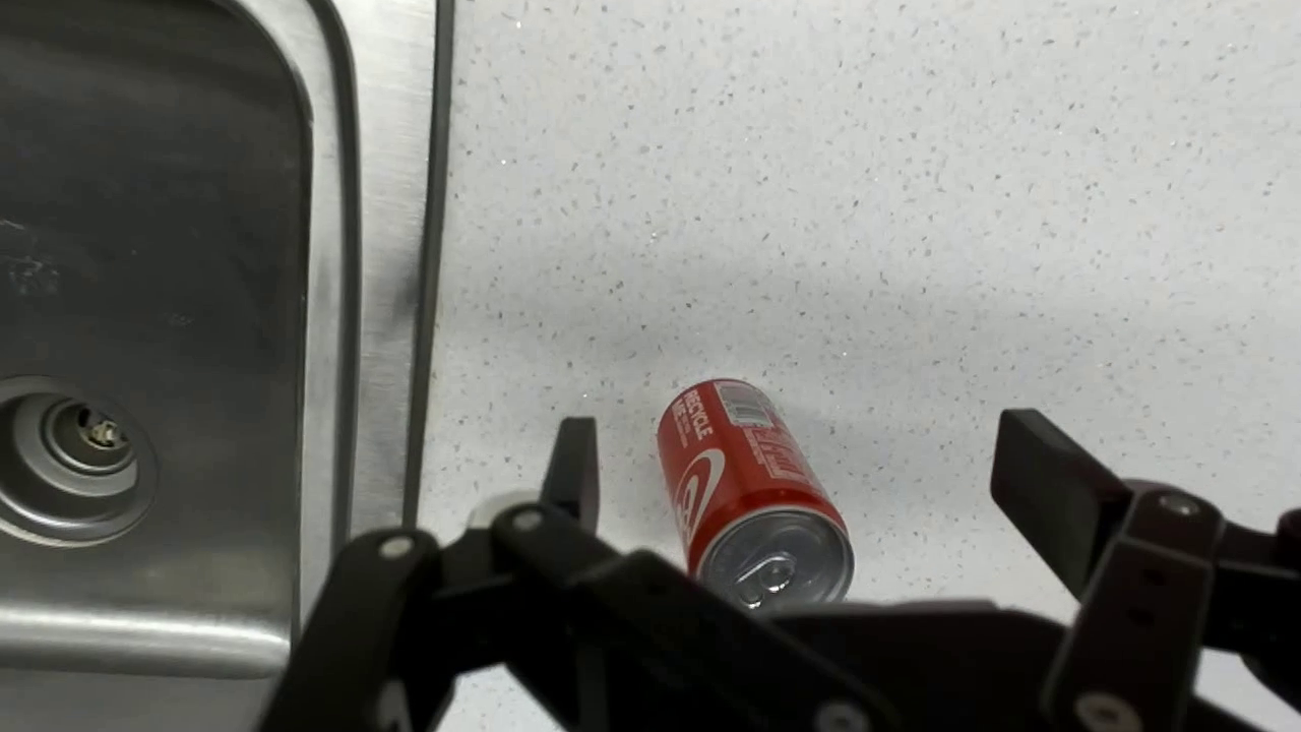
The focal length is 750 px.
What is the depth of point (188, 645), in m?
0.462
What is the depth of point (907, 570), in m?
0.391
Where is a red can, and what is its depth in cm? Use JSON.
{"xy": [737, 459], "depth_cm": 26.8}
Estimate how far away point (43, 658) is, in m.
0.455
